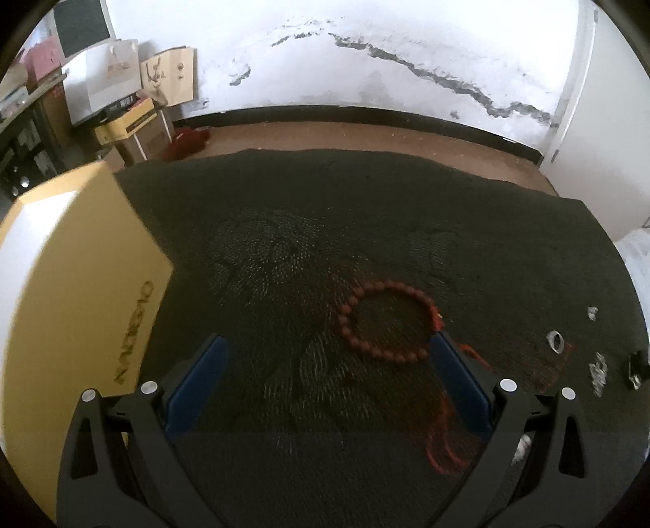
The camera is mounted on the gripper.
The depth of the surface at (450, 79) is 94.9 centimetres.
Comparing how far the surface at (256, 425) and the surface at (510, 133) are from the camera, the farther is the surface at (510, 133).
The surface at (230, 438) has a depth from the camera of 11.3 centimetres.
